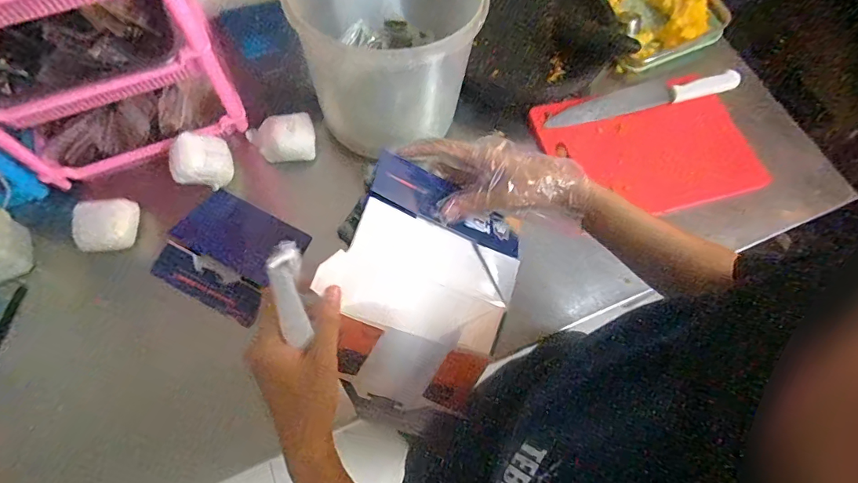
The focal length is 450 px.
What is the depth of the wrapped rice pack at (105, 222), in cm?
66.6
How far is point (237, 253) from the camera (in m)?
0.66
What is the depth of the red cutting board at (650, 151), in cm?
80.1
